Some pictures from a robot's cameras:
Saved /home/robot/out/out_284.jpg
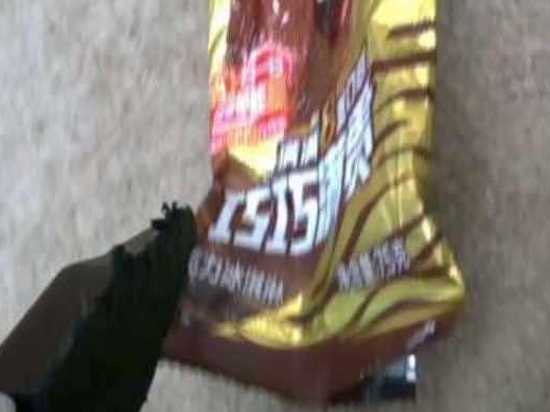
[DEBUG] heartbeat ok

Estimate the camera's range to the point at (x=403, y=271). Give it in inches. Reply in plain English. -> The depth at the point at (x=403, y=271) is 4.4 inches.
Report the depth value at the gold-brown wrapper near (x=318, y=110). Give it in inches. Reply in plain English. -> The distance between the lens and the gold-brown wrapper near (x=318, y=110) is 5.7 inches.
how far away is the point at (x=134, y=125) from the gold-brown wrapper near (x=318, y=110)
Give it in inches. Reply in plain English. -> The distance separating the gold-brown wrapper near (x=318, y=110) and the point at (x=134, y=125) is roughly 2.8 inches.
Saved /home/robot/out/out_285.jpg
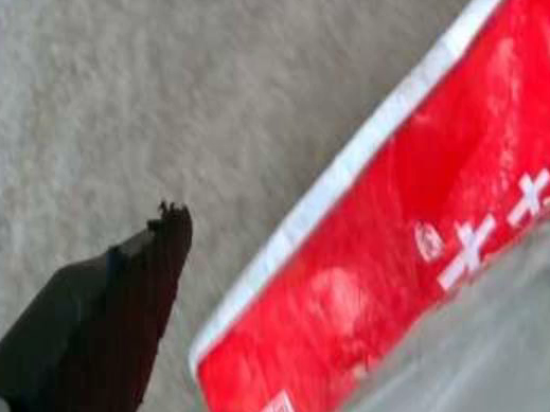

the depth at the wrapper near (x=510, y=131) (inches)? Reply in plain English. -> The wrapper near (x=510, y=131) lies at roughly 5.2 inches from the camera.
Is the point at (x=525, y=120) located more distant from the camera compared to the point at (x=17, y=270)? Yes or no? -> no
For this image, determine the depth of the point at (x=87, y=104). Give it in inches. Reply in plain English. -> The point at (x=87, y=104) lies at roughly 9.9 inches from the camera.
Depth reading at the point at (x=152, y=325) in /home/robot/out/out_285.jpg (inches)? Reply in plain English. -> The distance from the camera to the point at (x=152, y=325) in /home/robot/out/out_285.jpg is 4.3 inches.
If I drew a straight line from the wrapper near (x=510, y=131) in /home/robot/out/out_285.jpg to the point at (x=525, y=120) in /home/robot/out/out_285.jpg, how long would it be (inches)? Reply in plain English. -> As the crow flies, the wrapper near (x=510, y=131) in /home/robot/out/out_285.jpg to the point at (x=525, y=120) in /home/robot/out/out_285.jpg is 0.2 inches.
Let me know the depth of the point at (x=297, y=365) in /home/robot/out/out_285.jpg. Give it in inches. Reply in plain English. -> The range from the camera to the point at (x=297, y=365) in /home/robot/out/out_285.jpg is 6.1 inches.
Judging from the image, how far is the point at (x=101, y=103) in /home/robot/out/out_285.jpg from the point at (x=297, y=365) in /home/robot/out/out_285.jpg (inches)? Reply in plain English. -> The point at (x=297, y=365) in /home/robot/out/out_285.jpg lies at a distance from the point at (x=101, y=103) in /home/robot/out/out_285.jpg of about 5.6 inches.
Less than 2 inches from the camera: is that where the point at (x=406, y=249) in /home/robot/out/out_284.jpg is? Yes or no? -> no
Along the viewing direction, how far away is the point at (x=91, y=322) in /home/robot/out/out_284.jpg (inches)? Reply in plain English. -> The camera is separated from the point at (x=91, y=322) in /home/robot/out/out_284.jpg by 3.6 inches.
